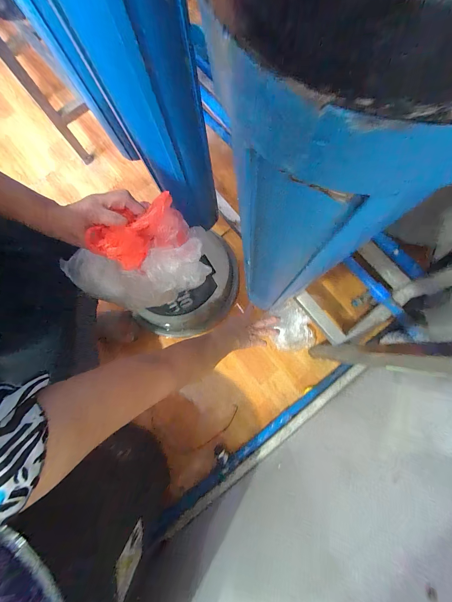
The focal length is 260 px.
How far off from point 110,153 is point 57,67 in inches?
13.79

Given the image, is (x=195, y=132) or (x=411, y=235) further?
(x=411, y=235)

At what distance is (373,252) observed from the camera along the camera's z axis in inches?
27.49

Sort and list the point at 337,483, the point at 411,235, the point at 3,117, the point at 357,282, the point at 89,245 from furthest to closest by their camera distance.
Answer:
1. the point at 3,117
2. the point at 357,282
3. the point at 411,235
4. the point at 337,483
5. the point at 89,245

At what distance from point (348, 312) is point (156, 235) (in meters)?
0.691

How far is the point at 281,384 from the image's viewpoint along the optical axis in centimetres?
81.9

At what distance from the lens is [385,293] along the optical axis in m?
0.641

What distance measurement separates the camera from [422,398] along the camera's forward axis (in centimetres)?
46.1

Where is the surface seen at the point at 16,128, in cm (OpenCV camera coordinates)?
(-92.4, -75.9, 113.8)

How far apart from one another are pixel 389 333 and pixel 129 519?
32.49 inches

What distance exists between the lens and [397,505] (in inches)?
12.57

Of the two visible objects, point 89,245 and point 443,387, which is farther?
point 443,387

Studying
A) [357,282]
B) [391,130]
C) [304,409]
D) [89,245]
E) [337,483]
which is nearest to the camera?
[391,130]

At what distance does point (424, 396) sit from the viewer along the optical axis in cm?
46.1

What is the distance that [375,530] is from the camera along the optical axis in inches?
12.52

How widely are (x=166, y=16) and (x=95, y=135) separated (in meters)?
1.073

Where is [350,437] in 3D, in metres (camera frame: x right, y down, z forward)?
(0.250, 0.275, 0.520)

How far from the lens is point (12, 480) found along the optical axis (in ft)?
0.632

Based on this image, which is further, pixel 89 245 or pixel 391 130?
pixel 89 245

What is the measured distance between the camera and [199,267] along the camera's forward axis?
17.26 inches

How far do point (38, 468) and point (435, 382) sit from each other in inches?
23.27

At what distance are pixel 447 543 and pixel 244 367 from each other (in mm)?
628

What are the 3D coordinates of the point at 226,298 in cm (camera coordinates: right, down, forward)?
(0.0, -0.6, 77.4)
